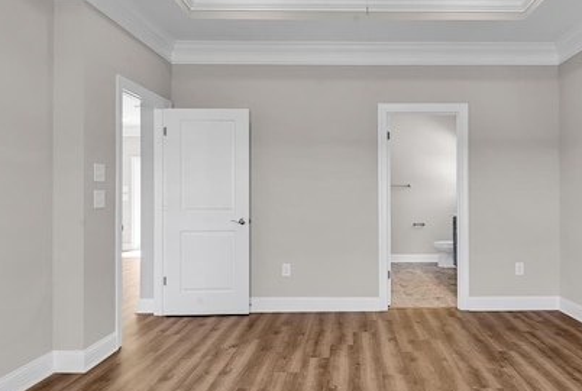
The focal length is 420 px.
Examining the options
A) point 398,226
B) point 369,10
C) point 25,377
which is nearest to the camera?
point 25,377

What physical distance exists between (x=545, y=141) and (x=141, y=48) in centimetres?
388

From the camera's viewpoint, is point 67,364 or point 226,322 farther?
point 226,322

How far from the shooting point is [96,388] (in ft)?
9.09

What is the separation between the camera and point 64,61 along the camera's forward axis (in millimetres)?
3029

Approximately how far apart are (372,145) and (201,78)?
72.8 inches

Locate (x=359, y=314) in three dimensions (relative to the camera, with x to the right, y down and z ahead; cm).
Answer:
(68, 116, 405)

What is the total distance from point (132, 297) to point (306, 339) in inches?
99.9

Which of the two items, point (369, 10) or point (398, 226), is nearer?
point (369, 10)

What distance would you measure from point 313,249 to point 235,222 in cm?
81

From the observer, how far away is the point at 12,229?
2719 mm

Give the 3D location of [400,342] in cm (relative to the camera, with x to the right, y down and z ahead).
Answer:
(87, 116, 324)

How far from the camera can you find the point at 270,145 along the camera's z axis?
431 cm

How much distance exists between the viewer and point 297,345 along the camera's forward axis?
3.31 meters

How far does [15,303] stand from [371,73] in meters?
3.36

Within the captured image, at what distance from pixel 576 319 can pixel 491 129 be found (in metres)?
1.95

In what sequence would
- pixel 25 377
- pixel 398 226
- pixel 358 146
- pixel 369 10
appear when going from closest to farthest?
pixel 25 377, pixel 369 10, pixel 358 146, pixel 398 226

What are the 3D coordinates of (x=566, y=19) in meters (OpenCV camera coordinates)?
(2.37, -1.52, 3.30)

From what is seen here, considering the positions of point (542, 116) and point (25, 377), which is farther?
point (542, 116)

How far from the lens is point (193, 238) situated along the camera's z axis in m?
4.20

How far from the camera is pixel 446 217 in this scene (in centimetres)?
682

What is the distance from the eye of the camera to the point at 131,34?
361 cm

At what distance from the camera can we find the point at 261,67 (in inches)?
170
